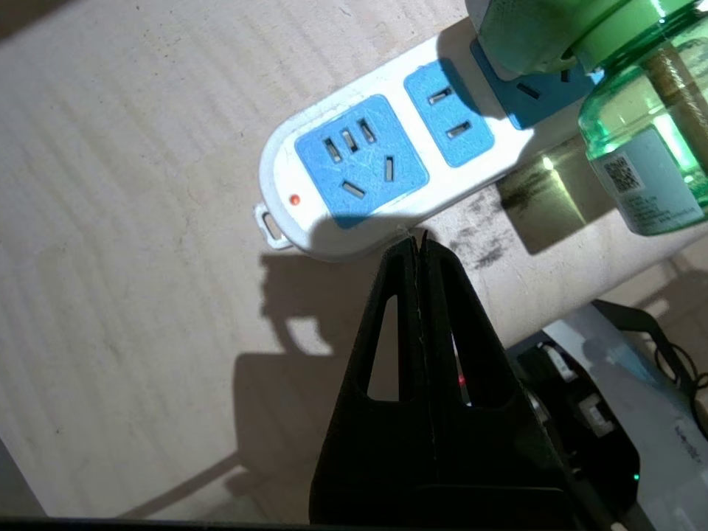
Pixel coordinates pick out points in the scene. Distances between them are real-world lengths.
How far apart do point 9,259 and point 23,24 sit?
0.323 feet

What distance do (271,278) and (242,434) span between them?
6.7 cm

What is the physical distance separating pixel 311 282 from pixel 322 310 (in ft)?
0.042

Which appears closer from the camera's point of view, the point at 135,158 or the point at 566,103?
the point at 566,103

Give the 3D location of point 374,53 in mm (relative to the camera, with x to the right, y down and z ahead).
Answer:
(8, -86, 196)

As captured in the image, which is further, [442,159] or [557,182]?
[557,182]

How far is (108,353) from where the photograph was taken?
0.673ft

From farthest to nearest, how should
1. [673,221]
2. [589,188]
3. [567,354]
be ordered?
[567,354], [589,188], [673,221]

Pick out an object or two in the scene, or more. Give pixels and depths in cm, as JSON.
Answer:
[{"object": "power strip", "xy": [375, 169], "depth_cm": 16.5}]

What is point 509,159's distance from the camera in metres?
0.163

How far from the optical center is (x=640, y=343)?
2.498 ft

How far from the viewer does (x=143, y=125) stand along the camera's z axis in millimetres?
205

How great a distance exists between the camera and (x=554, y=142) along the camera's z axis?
164 millimetres

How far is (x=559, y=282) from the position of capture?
19.6 cm

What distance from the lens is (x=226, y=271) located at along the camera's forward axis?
0.204 m

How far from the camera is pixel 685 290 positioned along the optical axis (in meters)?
0.900

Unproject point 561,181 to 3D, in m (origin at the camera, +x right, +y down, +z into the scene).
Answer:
(0.084, -0.034, 0.192)

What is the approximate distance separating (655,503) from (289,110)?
76.1 centimetres
